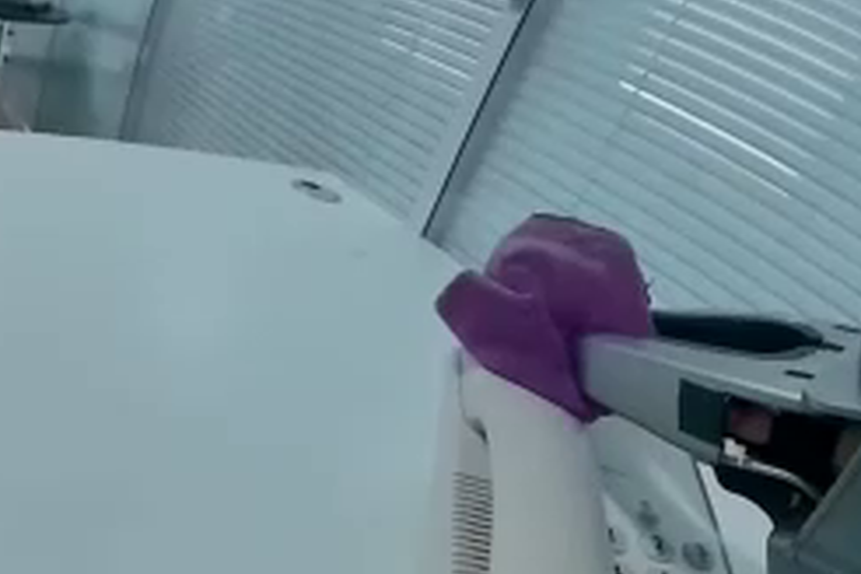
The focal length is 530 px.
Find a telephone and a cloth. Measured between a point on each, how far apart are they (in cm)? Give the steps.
Telephone: pixel (631, 512), depth ≈ 27.2 cm
Cloth: pixel (540, 295), depth ≈ 22.1 cm
Difference across the image ≈ 12.1 cm
Depth difference = 27.2 − 22.1 = 5.1 cm
Total distance = √(difference across the image² + depth difference²) = √(12.1² + 5.1²) = 13.1 cm
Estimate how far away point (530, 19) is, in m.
0.59
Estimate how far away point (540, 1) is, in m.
0.58
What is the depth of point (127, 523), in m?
0.20
